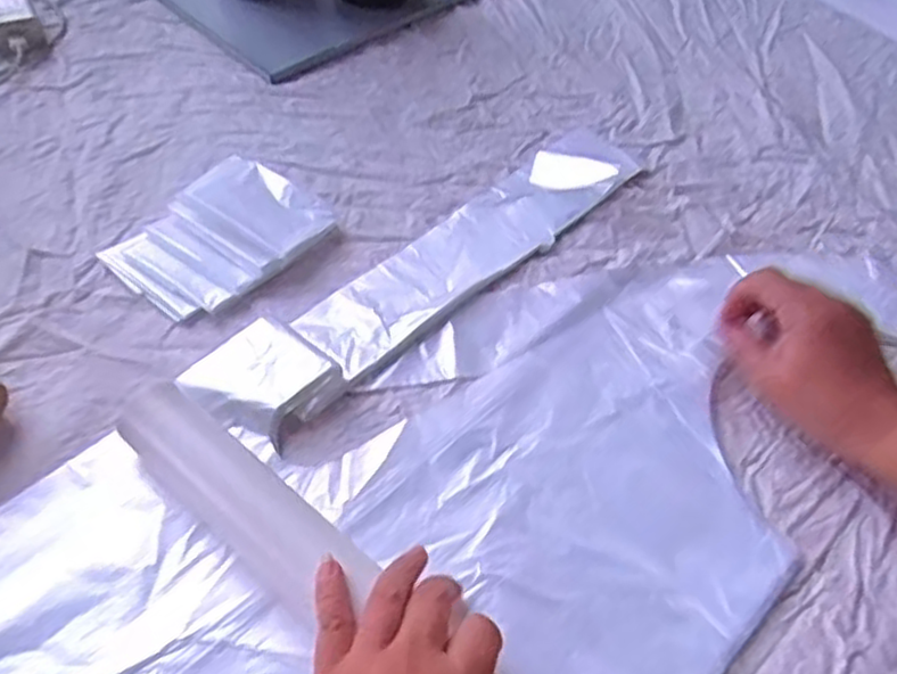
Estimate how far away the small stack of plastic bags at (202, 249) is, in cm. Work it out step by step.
Endpoints: (143, 296), (294, 184)
True size ≈ 12.6 cm
Size in the image = √((294 - 143)² + (296 - 184)²) = 188 px
Focal length ≈ 800 px
Distance = focal length · true size / size in the image = 800 · 12.6 / 188 = 53.6 cm
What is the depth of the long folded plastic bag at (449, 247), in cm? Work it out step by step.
Endpoints: (326, 355), (620, 148)
True size ≈ 24.9 cm
Size in the image = √((620 - 326)² + (355 - 148)²) = 360 px
Distance = focal length · true size / size in the image = 800 · 24.9 / 360 = 55.3 cm
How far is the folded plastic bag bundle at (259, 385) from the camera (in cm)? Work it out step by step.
Endpoints: (222, 422), (307, 341)
True size ≈ 6.8 cm
Size in the image = √((307 - 222)² + (422 - 341)²) = 117 px
Distance = focal length · true size / size in the image = 800 · 6.8 / 117 = 46.5 cm
